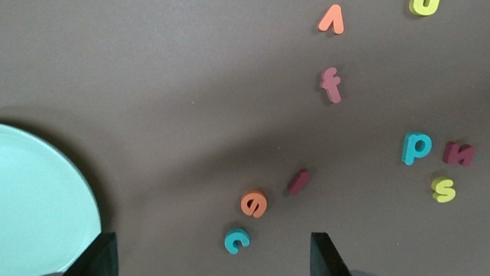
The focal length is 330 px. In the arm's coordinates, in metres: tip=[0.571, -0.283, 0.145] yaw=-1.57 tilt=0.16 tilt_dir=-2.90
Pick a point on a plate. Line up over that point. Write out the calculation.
Plate: at (30, 213)
Going straight down, the gripper lands at: (218, 143)
Error right in the picture ~ -0.181 m
Error up in the picture ~ -0.061 m
Picture right, in the arm's axes = (cos(yaw), sin(yaw)) = (cos(-1.57), sin(-1.57)) = (0.001, -1.000)
Picture up, in the arm's axes = (-sin(yaw), cos(yaw)) = (1.000, 0.001)
Move = error right * picture right + error up * picture up = -0.181 * (0.001, -1.000) + (-0.061) * (1.000, 0.001) = (-0.061, 0.181) m
Target = tip + move = (0.571, -0.283) + (-0.061, 0.181) = (0.510, -0.102) m
Length of the move = sqrt((-0.061)**2 + 0.181**2) = 0.191 m
Lined up before the move (within 0.02 m)? 0.191 >= 0.02, so no
